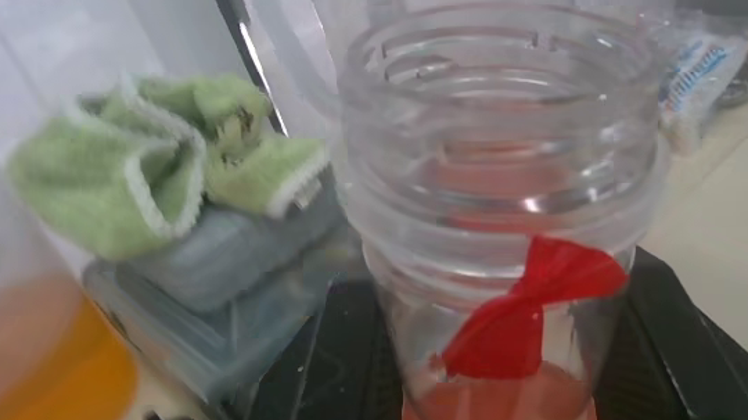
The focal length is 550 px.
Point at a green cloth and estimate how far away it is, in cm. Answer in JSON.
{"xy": [118, 173], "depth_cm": 29.0}
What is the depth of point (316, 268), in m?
0.34
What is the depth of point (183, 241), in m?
0.30
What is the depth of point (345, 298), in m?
0.07
